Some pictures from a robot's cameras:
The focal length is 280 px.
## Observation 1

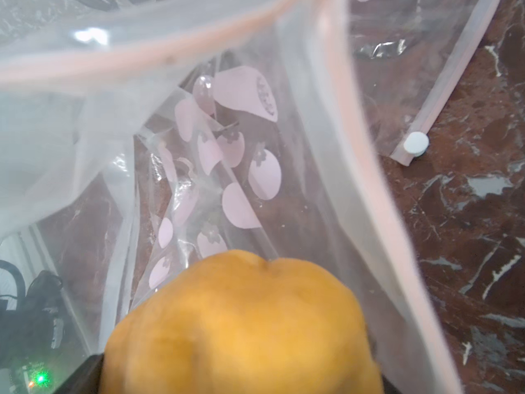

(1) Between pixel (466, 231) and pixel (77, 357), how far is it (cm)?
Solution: Roughly 35.1 cm.
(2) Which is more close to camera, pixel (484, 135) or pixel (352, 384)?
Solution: Pixel (352, 384).
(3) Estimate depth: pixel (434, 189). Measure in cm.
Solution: Roughly 22.0 cm.
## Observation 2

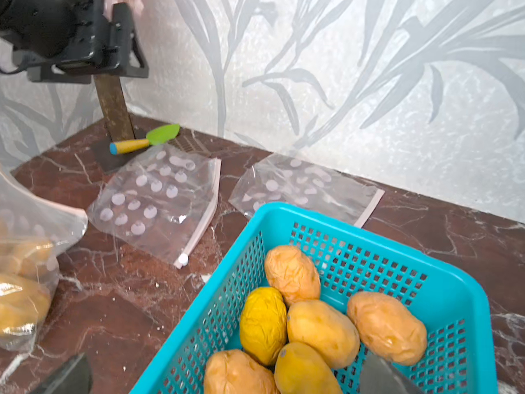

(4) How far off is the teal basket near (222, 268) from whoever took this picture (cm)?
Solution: Roughly 31.3 cm.
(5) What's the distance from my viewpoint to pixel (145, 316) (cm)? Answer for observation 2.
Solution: Roughly 36.6 cm.
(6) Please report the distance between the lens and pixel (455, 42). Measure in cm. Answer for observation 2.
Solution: Roughly 50.3 cm.
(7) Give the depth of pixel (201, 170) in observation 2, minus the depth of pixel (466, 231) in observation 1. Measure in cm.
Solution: 38.0 cm.
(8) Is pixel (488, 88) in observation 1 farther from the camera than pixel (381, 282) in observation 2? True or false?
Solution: False.
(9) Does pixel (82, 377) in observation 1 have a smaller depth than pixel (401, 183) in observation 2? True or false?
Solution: True.
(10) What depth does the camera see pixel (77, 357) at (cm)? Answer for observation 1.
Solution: Roughly 25.3 cm.
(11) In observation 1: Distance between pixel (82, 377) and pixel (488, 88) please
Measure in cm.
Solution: Roughly 28.8 cm.
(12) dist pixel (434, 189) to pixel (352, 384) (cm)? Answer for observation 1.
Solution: Roughly 18.5 cm.
